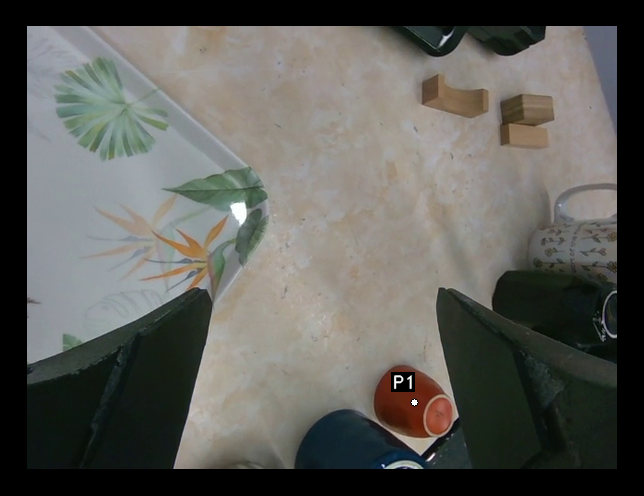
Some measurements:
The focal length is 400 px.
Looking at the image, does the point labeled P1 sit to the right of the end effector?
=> Yep
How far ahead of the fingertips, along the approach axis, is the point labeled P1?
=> About 43 mm
